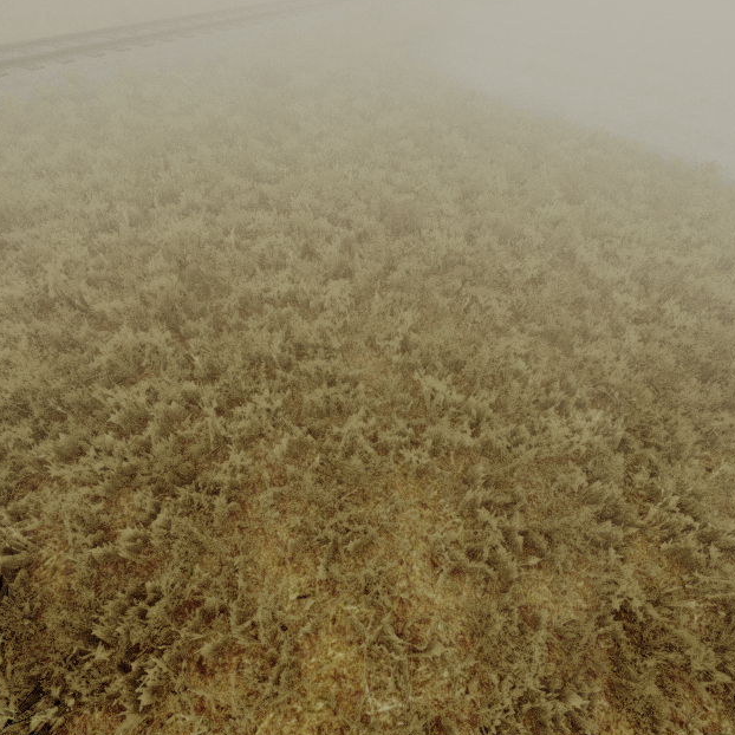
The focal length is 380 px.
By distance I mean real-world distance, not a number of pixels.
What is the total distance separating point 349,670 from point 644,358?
17.0 feet

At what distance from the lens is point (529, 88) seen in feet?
51.2

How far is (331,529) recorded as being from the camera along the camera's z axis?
3.60m

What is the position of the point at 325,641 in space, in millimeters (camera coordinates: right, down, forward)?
(-370, 2422, 3333)

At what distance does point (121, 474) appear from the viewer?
13.4ft

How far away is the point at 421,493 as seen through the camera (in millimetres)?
4239

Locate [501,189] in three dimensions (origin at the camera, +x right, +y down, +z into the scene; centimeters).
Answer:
(290, -384, 816)

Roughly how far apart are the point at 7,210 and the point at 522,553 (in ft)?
33.1

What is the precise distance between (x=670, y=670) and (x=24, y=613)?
18.1 ft

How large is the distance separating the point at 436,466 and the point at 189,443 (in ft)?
9.47

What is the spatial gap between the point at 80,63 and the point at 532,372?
15.6m

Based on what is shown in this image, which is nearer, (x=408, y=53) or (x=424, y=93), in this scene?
(x=424, y=93)

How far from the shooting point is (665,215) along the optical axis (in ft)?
27.9

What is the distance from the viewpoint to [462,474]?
441 centimetres

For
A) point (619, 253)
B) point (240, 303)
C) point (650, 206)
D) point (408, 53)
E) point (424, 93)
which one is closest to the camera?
point (240, 303)

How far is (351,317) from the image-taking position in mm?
6035

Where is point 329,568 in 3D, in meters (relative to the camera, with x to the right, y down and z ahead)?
(-0.35, 1.84, 3.43)

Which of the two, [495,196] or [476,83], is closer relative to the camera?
[495,196]

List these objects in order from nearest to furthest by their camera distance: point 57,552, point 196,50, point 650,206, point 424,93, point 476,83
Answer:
point 57,552 → point 650,206 → point 424,93 → point 196,50 → point 476,83

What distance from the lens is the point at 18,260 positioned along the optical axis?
6089 millimetres

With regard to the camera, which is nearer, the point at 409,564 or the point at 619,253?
the point at 409,564

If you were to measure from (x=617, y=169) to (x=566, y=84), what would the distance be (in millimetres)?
10313

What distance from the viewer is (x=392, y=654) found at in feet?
9.84
